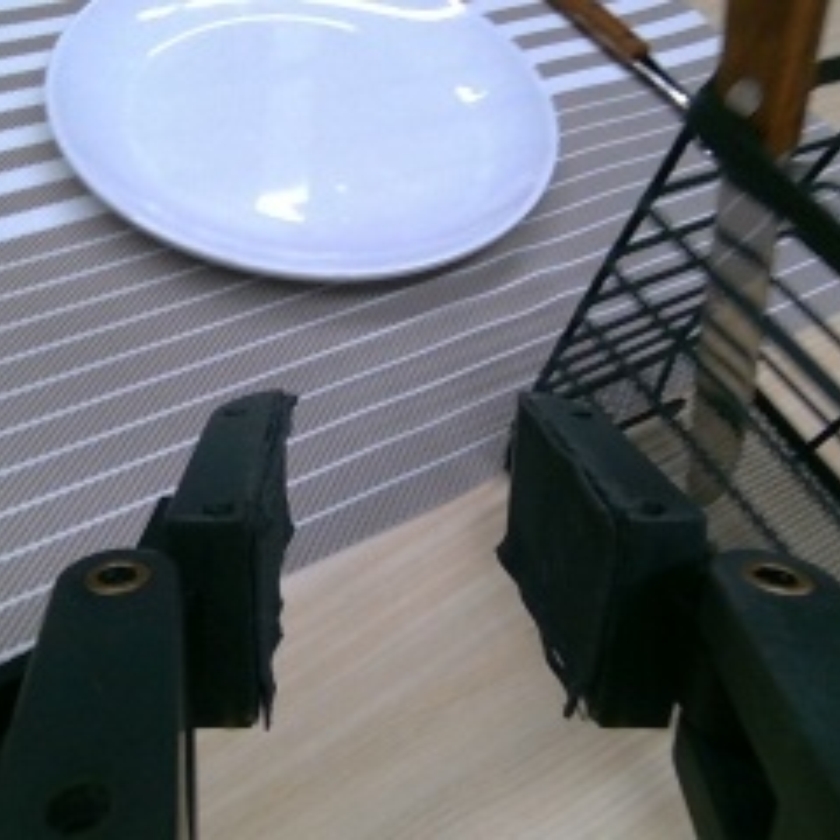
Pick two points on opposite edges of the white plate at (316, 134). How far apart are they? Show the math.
True span ~ 18.9 cm
Edge pixels: (57, 141), (554, 141)
Span in pixels = 554 - 57 = 497 px
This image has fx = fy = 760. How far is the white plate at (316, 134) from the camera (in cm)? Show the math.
Distance from the camera = focal length * true span / span in pixels = 760 * 18.9 / 497 = 28.9 cm
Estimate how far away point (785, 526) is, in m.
0.239
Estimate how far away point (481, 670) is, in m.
0.204
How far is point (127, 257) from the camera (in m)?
0.265
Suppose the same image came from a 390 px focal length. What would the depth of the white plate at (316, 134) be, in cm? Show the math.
Distance from the camera = focal length * true span / span in pixels = 390 * 18.9 / 497 = 14.8 cm
